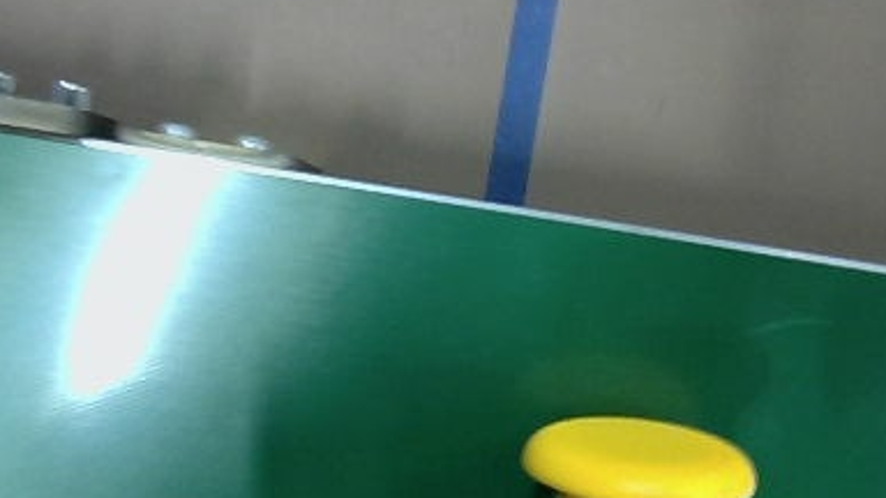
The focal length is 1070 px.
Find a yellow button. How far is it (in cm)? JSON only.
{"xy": [628, 473], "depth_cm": 19.6}
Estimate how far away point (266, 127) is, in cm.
27.1
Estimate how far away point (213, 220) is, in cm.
20.8
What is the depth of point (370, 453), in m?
0.214
